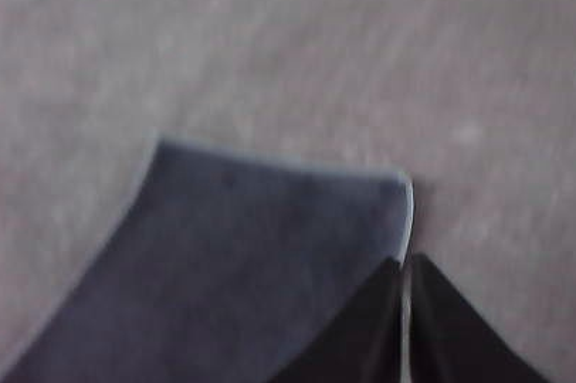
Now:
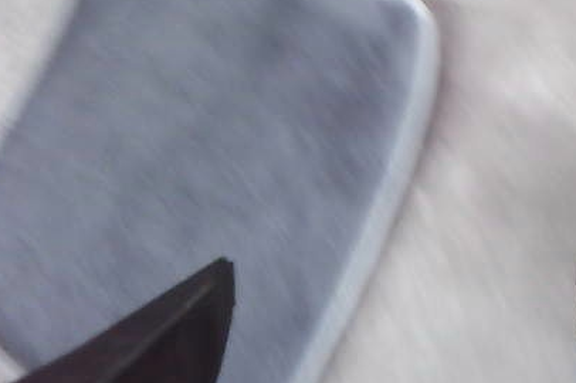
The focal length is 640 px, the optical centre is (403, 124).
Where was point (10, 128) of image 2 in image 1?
[75, 291]
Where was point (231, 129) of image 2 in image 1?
[265, 273]
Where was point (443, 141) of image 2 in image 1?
hidden
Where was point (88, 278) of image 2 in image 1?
out of view
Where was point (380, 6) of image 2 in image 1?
[377, 184]
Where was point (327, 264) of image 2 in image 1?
hidden
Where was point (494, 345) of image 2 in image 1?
out of view
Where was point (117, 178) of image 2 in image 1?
[170, 317]
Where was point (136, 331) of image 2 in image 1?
on the gripper
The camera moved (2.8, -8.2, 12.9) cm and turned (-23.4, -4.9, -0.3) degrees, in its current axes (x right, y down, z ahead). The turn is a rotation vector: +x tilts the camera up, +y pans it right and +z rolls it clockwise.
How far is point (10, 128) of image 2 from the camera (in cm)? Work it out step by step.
In image 1: (75, 291)
Lens distortion: small
With the camera's turn undone = (75, 291) rotated by (23.4, 4.9, 0.3) degrees = (147, 22)
Parallax in x = 147 − 10 = 137 px
Pixels from centre = 147 − 403 = -256 px
Depth = (focal length × move right − pixels from centre × move ahead) ÷ parallax = (640 × 2.8 − (-256) × 12.9) ÷ 137 = (1792 − (-3302.4)) ÷ 137 = 5094.4 ÷ 137 = 37.2 cm
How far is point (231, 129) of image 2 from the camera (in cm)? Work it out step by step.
In image 1: (265, 273)
Lens distortion: small
With the camera's turn undone = (265, 273) rotated by (23.4, 4.9, 0.3) degrees = (323, 7)
Parallax in y = 7 − 129 = -122 px
Pixels from centre = 7 − 124 = -117 px
Depth = (focal length × move down − pixels from centre × move ahead) ÷ parallax = (640 × (-8.2) − (-117) × 12.9) ÷ (-122) = (-5248 − (-1509.3)) ÷ (-122) = -3738.7 ÷ (-122) = 30.6 cm
